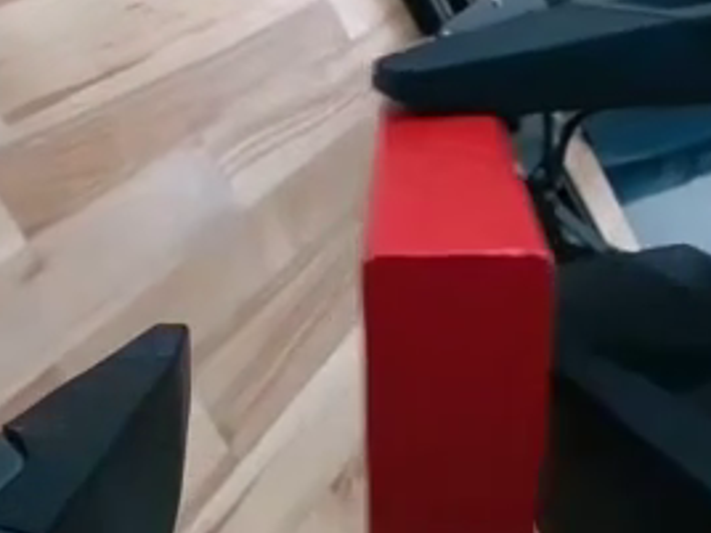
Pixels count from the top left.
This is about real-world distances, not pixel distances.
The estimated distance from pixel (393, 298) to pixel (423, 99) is 4.9 centimetres.
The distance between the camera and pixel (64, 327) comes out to 33.3 centimetres.
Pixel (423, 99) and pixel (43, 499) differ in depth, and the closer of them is pixel (43, 499).
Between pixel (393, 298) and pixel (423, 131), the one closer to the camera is pixel (393, 298).
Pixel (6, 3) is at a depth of 35.0 centimetres.
